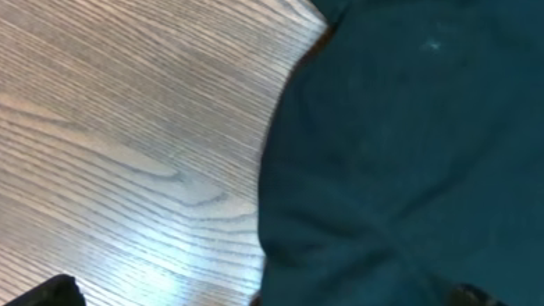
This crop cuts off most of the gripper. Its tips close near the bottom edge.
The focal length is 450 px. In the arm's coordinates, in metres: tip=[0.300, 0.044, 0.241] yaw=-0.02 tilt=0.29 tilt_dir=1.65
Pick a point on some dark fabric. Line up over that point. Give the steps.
Dark fabric: pixel (487, 152)
Spot straight below the gripper: (273, 128)
Offset right in the picture ~ 0.160 m
Offset up in the picture ~ -0.015 m
Picture right, in the arm's axes = (cos(yaw), sin(yaw)) = (cos(-0.02), sin(-0.02)) = (1.000, -0.020)
Picture up, in the arm's axes = (-sin(yaw), cos(yaw)) = (0.020, 1.000)
Move = offset right * picture right + offset up * picture up = 0.160 * (1.000, -0.020) + (-0.015) * (0.020, 1.000) = (0.160, -0.018) m
Target = tip + move = (0.300, 0.044) + (0.160, -0.018) = (0.460, 0.026) m
Distance to move = sqrt(0.160**2 + (-0.018)**2) = 0.161 m
Lined up before the move (within 0.02 m)? 0.161 >= 0.02, so no
